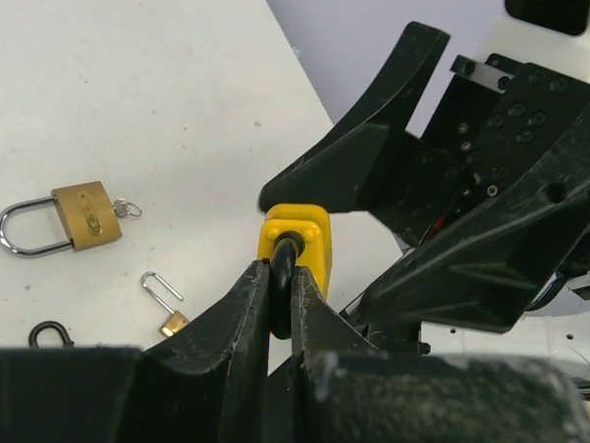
Operator: Give me the depth of the spot at pixel column 344, row 111.
Robot: 0.834 metres from the camera.
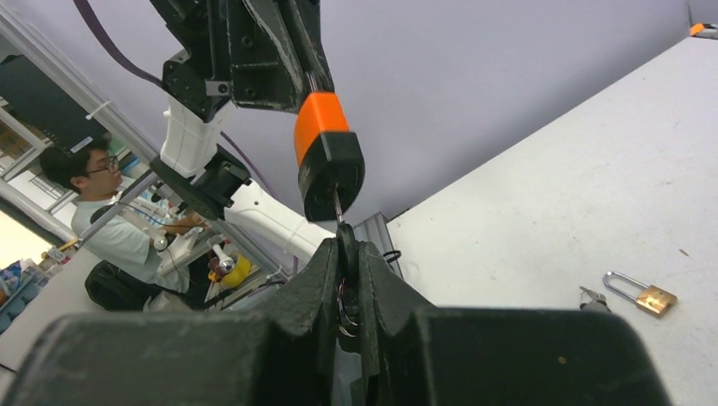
Operator: Give me the depth of the spot at pixel column 30, row 204.
Robot: 2.330 metres from the camera.
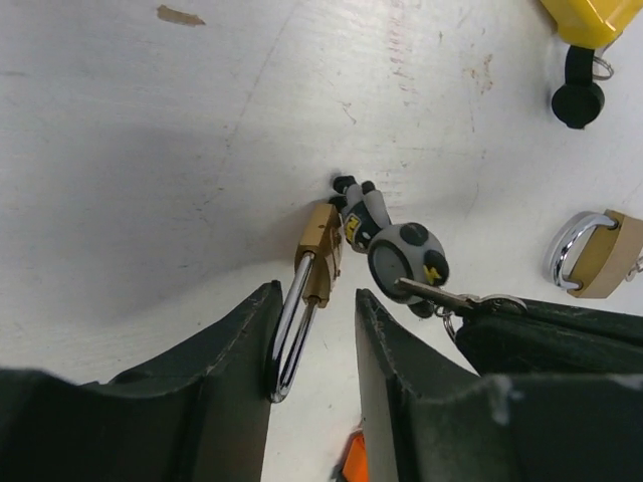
Operator: Give me the depth of the spot at pixel column 43, row 170.
Robot: 0.117 metres from the camera.
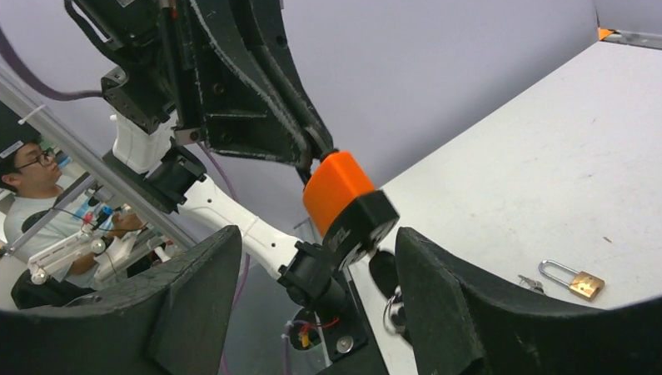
Operator: Give me the depth of the spot at pixel column 439, row 232.
Robot: 0.641 metres from the camera.
